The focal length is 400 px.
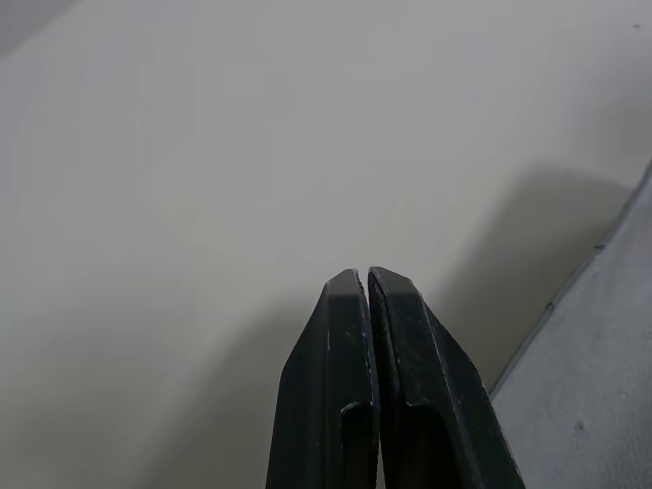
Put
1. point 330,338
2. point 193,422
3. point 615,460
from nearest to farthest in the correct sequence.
point 330,338
point 615,460
point 193,422

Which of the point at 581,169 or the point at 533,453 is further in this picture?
the point at 581,169

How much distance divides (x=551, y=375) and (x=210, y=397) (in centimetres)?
8.9

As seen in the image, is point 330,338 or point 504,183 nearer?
point 330,338

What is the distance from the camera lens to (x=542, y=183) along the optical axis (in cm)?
13.5

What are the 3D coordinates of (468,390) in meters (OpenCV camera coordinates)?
(0.022, 0.022, 0.062)

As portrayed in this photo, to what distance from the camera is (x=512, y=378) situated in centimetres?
9.5

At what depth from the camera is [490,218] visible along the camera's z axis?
0.131 metres

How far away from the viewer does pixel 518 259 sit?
120mm

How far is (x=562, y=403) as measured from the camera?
0.300ft

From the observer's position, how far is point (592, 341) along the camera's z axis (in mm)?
98

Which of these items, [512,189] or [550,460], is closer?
[550,460]

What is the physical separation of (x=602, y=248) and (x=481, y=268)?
0.034 m

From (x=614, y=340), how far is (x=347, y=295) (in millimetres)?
72

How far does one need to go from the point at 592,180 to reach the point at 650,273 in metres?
0.037

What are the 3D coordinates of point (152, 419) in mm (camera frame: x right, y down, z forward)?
(-49, 48, 111)

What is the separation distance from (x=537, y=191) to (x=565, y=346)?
58 mm

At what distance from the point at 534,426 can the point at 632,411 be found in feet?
0.077

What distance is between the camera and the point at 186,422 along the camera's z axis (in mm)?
109

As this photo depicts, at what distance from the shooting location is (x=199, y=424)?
0.108m

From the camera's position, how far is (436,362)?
64 millimetres

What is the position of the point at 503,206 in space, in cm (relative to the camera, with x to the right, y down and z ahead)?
(5.9, -1.4, 13.3)

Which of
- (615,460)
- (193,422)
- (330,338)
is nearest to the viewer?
(330,338)
